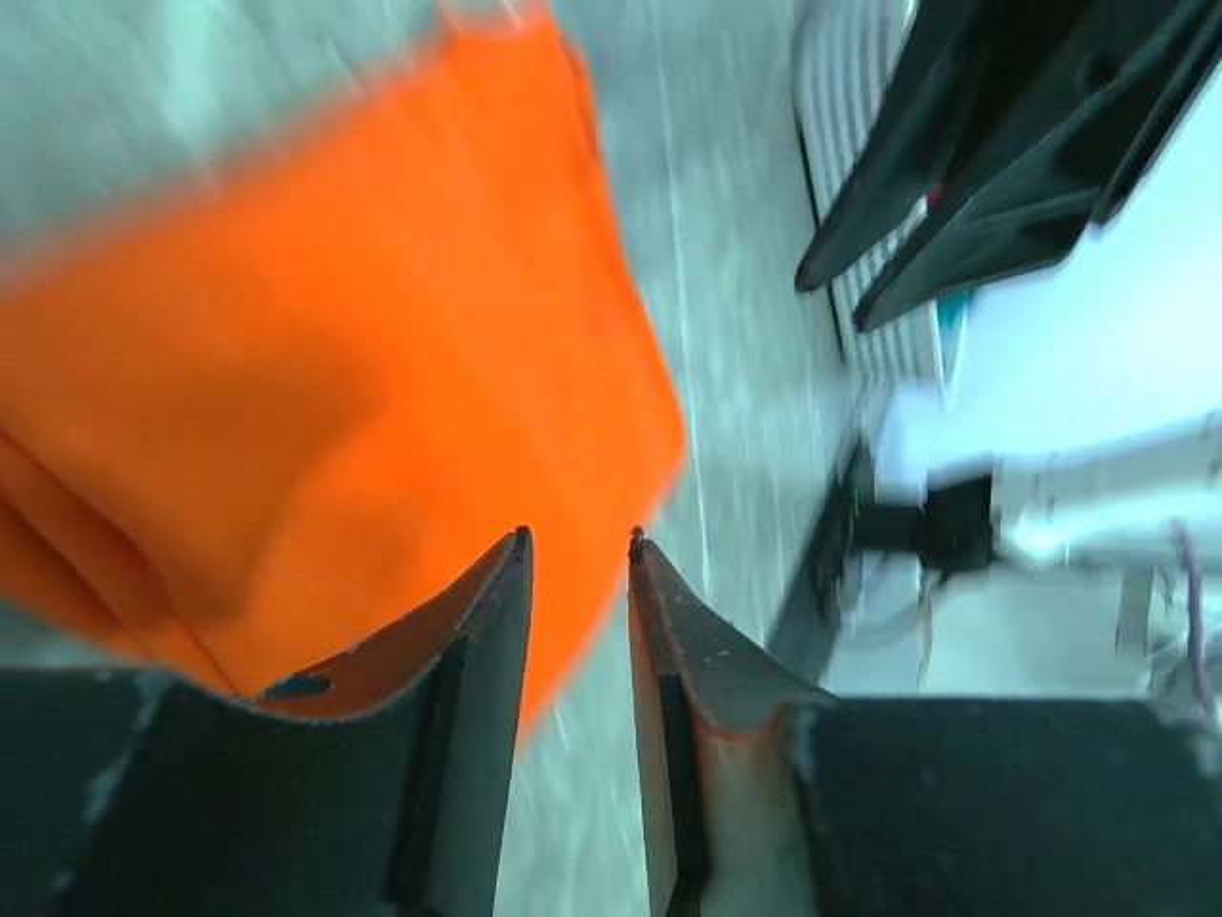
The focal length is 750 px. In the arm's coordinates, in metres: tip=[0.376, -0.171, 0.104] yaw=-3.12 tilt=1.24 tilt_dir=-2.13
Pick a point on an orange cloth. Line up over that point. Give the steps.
Orange cloth: at (367, 354)
Spot straight below the gripper: (327, 533)
Gap right in the image ≈ 0.011 m
Gap up in the image ≈ 0.048 m
Image right, in the arm's axes = (cos(yaw), sin(yaw)) = (cos(-3.12), sin(-3.12)) = (-1.000, -0.022)
Image up, in the arm's axes = (-sin(yaw), cos(yaw)) = (0.022, -1.000)
Move = gap right × image right + gap up × image up = 0.011 × (-1.000, -0.022) + 0.048 × (0.022, -1.000) = (-0.010, -0.048) m
Goal = tip + move = (0.376, -0.171) + (-0.010, -0.048) = (0.366, -0.219) m
Distance to move = √((-0.010)² + (-0.048)²) = 0.049 m
Lined up before moving (within 0.02 m)? 0.049 ≥ 0.02, so no
